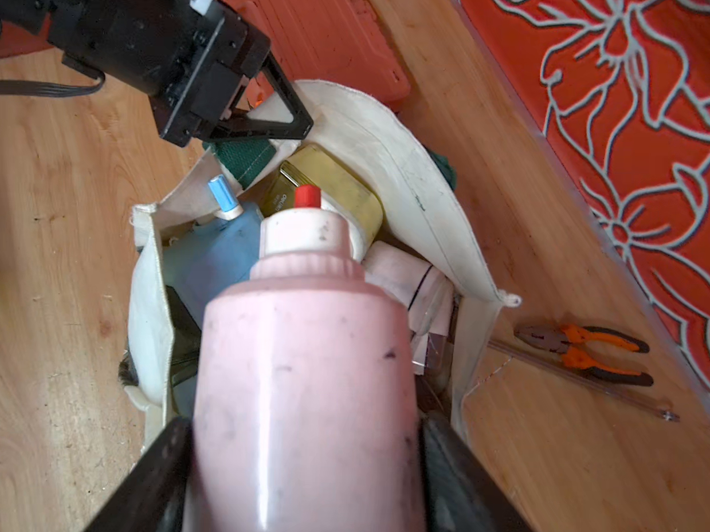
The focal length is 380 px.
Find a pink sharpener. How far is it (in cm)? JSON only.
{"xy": [298, 356], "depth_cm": 7.6}
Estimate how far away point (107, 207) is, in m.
0.440
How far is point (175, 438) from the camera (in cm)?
7.8
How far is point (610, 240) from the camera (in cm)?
52.3
